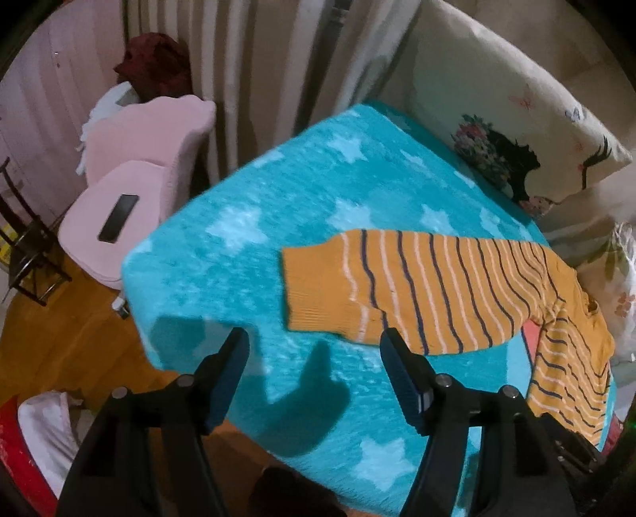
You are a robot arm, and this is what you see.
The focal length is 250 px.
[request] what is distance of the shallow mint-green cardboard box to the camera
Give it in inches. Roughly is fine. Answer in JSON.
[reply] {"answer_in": null}
[request] Find the distance between the spot at pixel (503, 381) and the camera. Give it in inches. Roughly is fine. Answer in JSON.
[reply] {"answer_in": 7}
[request] Where in the image can you see a pink chair? Answer in JSON.
[reply] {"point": [131, 186]}
[request] Say which is more distant from the camera: the spot at pixel (149, 326) or the spot at pixel (270, 88). Answer in JSON.
[reply] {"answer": "spot at pixel (270, 88)"}
[request] Give the pixel coordinates of a turquoise star blanket. Answer in JSON.
[reply] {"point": [278, 206]}
